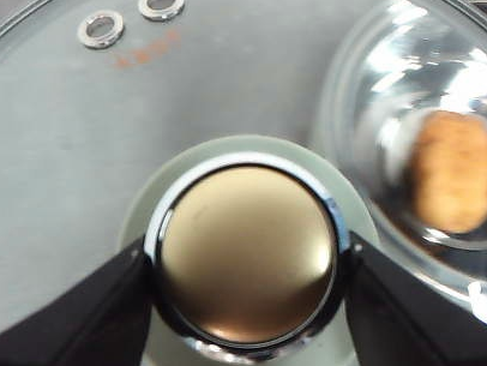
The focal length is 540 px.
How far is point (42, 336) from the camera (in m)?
0.08
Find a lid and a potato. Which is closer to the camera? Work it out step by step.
Lid: pixel (179, 45), depth ≈ 49.1 cm
Potato: pixel (456, 163), depth ≈ 38.5 cm
Comparison: 38.5 < 49.1
Closer to the camera: potato
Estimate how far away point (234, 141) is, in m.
0.13
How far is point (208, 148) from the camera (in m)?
0.13
